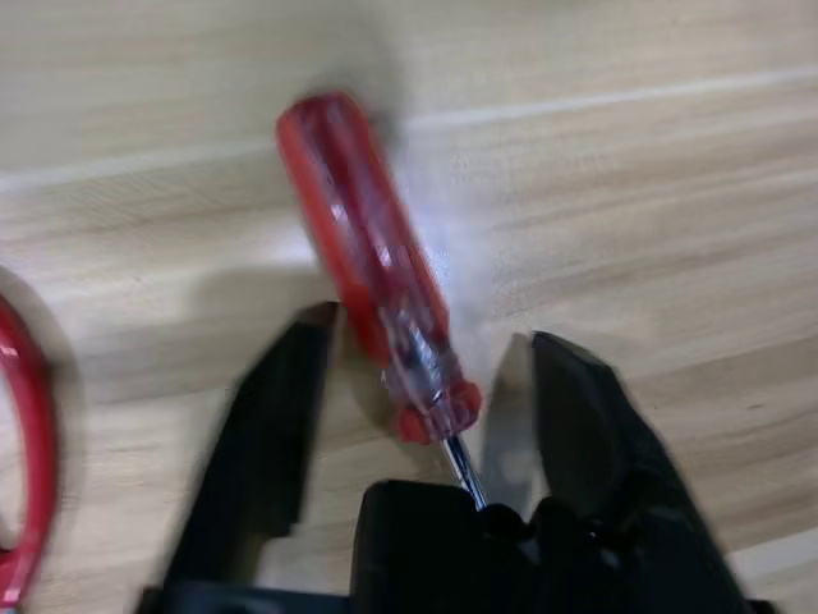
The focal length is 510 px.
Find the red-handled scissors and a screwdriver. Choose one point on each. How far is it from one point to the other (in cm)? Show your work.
Red-handled scissors: at (36, 449), depth ≈ 11.9 cm
Screwdriver: at (371, 242), depth ≈ 10.8 cm
Difference in the image plane ≈ 9.3 cm
Depth difference = 11.9 − 10.8 = 1.1 cm
Straight-line distance = √(difference in the image plane² + depth difference²) = √(9.3² + 1.1²) = 9.4 cm
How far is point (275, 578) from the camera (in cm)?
12.8
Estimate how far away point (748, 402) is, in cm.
14.2
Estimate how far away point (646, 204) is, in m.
0.141
